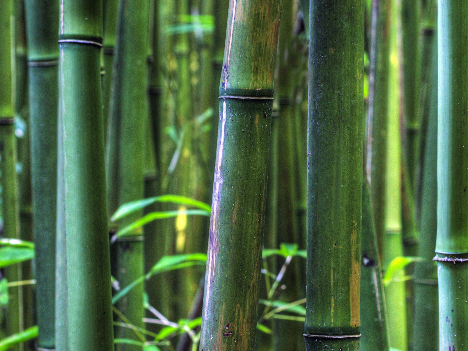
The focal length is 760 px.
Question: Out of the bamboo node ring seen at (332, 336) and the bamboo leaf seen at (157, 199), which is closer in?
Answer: bamboo node ring

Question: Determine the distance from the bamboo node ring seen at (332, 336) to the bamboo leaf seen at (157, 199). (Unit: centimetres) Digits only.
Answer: 29.1

